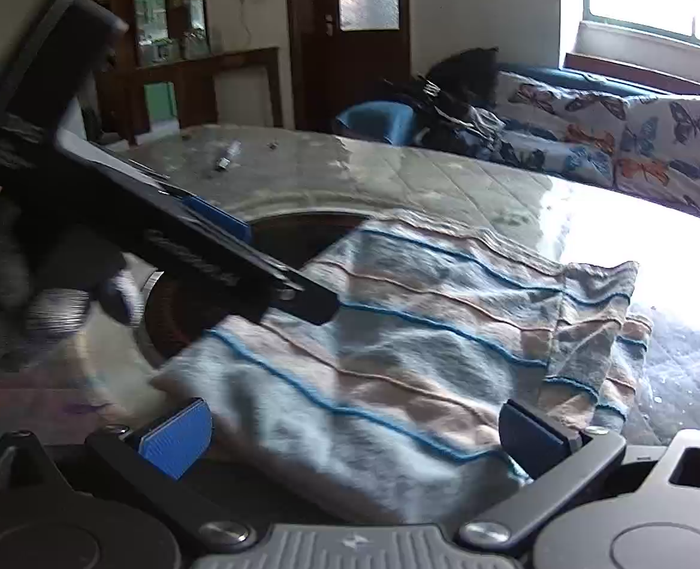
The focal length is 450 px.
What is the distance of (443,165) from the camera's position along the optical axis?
0.534m

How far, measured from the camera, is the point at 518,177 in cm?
49.9

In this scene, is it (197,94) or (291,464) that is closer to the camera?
(291,464)

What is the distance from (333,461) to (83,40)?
18.2 cm

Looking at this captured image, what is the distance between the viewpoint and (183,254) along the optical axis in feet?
0.462

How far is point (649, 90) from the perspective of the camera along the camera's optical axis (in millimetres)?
1481

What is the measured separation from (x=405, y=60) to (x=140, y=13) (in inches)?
145.93

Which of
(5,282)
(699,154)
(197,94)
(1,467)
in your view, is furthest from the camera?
(197,94)

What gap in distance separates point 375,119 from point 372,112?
0.109ft

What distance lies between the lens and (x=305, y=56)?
2.676 meters

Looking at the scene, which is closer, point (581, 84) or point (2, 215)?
point (2, 215)

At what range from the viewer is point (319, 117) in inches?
113.37

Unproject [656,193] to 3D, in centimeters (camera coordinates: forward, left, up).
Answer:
(134.3, -113.6, 34.3)

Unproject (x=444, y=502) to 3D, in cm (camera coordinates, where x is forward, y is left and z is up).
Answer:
(13.8, -3.2, -7.5)

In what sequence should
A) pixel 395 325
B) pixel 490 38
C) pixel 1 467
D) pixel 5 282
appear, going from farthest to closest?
pixel 490 38 > pixel 395 325 > pixel 5 282 > pixel 1 467

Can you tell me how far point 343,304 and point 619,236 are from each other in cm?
28.2

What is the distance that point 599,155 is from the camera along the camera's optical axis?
1.482 metres

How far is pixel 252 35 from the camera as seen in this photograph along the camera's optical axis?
273.0 cm

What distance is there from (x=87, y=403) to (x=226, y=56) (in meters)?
2.725

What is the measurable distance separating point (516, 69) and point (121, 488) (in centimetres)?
214.2

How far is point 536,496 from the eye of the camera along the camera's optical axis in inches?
2.53

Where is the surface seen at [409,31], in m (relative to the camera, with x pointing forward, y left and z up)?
(2.087, -0.311, 1.351)

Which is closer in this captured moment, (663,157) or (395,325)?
(395,325)
